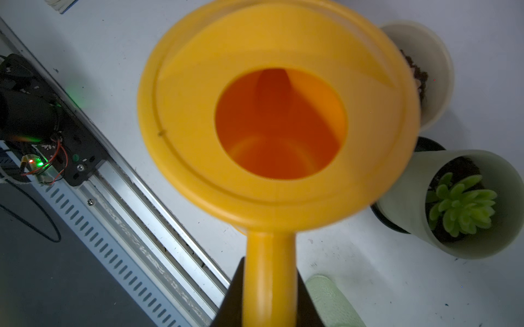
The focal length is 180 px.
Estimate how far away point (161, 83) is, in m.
0.057
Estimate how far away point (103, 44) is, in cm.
27.9
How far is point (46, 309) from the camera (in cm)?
29.2
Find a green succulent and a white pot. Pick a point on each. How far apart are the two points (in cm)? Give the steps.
Green succulent: at (466, 209), depth ≈ 18.0 cm
White pot: at (421, 44), depth ≈ 18.3 cm
Difference across the image ≈ 15.9 cm
Depth difference = 18.3 − 18.0 = 0.3 cm
Distance = √(difference across the image² + depth difference²) = √(15.9² + 0.3²) = 15.9 cm
